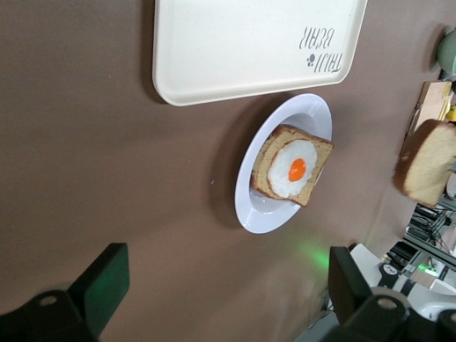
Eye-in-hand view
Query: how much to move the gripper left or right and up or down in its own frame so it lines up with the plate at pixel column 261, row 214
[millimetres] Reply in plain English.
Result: To center the plate at pixel column 261, row 214 on the tool axis, the gripper moves 24 millimeters to the right and 83 millimeters down.
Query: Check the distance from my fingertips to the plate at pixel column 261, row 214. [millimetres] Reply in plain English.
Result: The straight-line distance between the gripper tips and the plate at pixel column 261, row 214 is 342 millimeters.
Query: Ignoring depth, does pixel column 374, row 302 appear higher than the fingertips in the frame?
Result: No.
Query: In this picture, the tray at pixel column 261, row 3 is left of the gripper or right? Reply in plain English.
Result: In this image, the tray at pixel column 261, row 3 sits on the gripper's right.
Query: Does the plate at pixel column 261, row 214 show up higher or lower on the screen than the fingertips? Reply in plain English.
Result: In the picture, the plate at pixel column 261, row 214 appears higher than the fingertips.
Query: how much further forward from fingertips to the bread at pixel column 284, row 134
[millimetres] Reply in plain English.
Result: Looking down the gripper's axis, the fingertips are behind the bread at pixel column 284, row 134 by 314 millimeters.
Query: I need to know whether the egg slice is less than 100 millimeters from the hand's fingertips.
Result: No
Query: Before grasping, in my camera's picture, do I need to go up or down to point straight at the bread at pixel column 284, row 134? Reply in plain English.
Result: For the jaws to point directly at the bread at pixel column 284, row 134, the camera frame direction is up.
